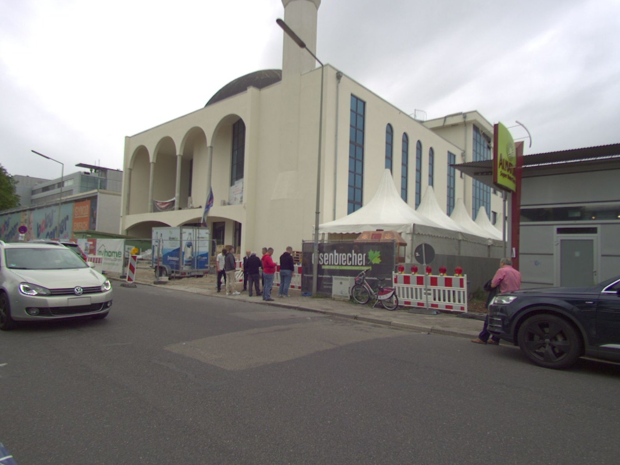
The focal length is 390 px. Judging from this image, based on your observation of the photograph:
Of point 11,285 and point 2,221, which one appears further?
point 2,221

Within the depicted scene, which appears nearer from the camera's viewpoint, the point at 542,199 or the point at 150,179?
the point at 542,199

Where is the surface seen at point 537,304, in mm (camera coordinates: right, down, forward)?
(3331, 1022, 5992)

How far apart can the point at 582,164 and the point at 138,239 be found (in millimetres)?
28979

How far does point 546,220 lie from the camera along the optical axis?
46.6ft

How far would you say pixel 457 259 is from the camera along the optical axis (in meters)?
18.4

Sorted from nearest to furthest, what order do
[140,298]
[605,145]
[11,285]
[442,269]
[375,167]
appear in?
1. [11,285]
2. [140,298]
3. [605,145]
4. [442,269]
5. [375,167]

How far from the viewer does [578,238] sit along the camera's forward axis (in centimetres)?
1362

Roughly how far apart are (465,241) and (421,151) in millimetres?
13023

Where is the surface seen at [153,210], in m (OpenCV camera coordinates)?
(-15.48, -2.06, 37.37)

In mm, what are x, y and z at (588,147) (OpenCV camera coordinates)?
(9025, -2684, 13338)

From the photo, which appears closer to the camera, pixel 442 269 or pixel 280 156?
pixel 442 269

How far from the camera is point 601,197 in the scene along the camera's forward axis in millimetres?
13319

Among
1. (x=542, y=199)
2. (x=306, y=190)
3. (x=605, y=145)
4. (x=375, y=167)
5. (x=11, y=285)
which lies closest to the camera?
(x=11, y=285)

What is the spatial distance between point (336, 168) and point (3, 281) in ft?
58.3

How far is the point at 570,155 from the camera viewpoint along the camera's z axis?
13716 mm

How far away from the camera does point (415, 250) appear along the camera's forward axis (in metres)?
15.8

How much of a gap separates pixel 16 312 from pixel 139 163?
33.3 metres

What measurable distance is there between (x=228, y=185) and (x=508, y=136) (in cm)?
2087

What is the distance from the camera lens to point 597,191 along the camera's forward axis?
44.0 ft

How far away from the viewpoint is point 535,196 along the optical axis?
47.5ft

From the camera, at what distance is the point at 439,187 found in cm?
3386

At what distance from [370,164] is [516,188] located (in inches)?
439
